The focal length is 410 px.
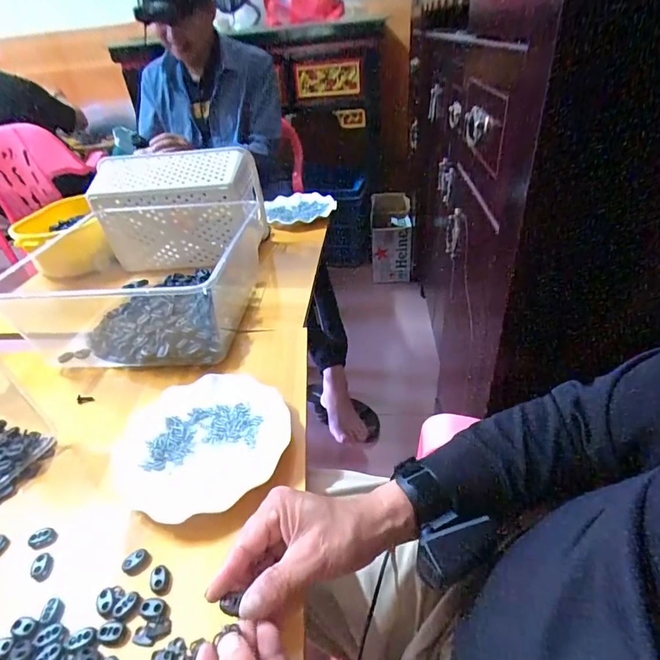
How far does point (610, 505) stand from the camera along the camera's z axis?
0.32 metres

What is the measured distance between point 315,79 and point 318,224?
79.1cm

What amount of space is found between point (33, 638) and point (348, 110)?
1.67 metres

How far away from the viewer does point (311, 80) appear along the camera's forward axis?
4.733 ft

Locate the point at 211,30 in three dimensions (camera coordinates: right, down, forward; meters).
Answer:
(-0.305, -0.772, 1.070)

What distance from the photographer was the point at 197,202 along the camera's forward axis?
2.383 feet

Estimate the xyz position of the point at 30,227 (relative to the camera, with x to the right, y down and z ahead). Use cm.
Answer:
(-61.4, -20.9, 85.0)

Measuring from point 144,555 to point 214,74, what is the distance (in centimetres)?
120.2

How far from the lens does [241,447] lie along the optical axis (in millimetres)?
462

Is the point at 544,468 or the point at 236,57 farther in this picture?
the point at 236,57

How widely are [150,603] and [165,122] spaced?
127.2 centimetres

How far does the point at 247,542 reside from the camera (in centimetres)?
30.9

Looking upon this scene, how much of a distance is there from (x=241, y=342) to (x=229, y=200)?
262mm

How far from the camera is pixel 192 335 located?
0.57 m

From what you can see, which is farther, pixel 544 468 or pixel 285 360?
pixel 285 360

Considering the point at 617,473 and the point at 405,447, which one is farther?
the point at 405,447

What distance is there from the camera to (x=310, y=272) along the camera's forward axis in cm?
81.8

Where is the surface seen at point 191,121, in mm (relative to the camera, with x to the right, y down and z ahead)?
(-407, -612, 1215)

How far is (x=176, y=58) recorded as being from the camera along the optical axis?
1115 mm

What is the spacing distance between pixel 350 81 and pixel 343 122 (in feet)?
0.80

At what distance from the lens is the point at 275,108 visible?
1297mm

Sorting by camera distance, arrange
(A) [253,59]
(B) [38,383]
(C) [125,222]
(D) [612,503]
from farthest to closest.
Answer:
(A) [253,59] > (C) [125,222] > (B) [38,383] > (D) [612,503]

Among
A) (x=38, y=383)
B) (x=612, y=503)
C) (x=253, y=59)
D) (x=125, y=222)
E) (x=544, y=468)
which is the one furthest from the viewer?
(x=253, y=59)
